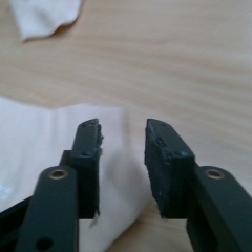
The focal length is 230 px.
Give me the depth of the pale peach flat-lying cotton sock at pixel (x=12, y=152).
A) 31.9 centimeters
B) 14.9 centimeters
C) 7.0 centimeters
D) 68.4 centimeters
B) 14.9 centimeters
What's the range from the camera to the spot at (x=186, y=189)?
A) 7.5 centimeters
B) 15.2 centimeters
A) 7.5 centimeters
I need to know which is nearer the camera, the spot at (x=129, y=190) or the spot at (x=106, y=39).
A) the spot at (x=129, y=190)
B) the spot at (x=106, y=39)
A) the spot at (x=129, y=190)
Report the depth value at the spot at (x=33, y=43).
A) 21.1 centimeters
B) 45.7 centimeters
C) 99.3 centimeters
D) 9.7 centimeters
A) 21.1 centimeters
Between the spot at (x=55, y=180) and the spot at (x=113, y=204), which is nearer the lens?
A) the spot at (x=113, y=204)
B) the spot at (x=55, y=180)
B) the spot at (x=55, y=180)
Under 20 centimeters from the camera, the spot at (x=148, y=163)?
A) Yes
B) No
A) Yes
